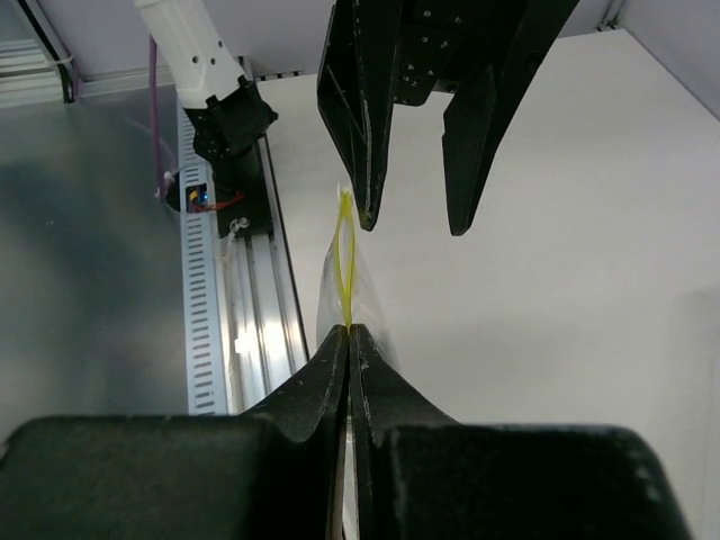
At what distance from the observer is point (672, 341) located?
0.494 m

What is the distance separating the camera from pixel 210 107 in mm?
472

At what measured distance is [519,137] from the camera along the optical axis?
67.2 cm

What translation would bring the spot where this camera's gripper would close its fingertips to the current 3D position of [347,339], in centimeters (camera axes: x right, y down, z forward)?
(0.0, -0.1, -2.0)

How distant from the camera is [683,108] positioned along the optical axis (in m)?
0.711

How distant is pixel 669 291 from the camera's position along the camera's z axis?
527 mm

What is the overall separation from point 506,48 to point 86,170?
2.128ft

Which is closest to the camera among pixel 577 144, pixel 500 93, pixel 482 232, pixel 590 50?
pixel 500 93

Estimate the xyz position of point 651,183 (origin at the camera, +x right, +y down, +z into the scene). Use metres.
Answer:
(0.416, -0.128, 0.621)

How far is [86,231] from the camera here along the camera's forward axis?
1.893 ft

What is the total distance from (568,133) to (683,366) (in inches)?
14.85

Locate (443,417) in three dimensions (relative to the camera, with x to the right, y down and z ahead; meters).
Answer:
(0.014, 0.025, 0.076)

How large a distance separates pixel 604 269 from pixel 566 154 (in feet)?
0.667

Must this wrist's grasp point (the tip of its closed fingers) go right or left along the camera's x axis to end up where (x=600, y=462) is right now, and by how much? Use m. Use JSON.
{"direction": "right", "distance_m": 0.021}

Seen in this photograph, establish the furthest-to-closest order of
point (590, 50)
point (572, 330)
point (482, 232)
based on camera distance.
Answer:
point (590, 50), point (482, 232), point (572, 330)

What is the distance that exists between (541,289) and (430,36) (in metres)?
0.401

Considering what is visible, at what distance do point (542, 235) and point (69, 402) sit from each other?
23.06 inches

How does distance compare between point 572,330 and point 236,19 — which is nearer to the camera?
point 572,330

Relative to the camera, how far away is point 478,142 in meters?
0.201

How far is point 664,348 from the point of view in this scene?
0.489m

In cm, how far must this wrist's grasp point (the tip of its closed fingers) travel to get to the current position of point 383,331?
35.2

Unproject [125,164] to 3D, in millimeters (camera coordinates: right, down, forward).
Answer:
(-344, -160, 641)

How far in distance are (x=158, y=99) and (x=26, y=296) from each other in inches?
14.87

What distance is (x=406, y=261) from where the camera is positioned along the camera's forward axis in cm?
55.1

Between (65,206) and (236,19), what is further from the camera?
(236,19)

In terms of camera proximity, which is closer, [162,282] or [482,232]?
[162,282]

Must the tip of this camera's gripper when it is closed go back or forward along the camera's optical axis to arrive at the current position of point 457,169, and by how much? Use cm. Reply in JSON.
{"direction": "forward", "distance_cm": 7.1}
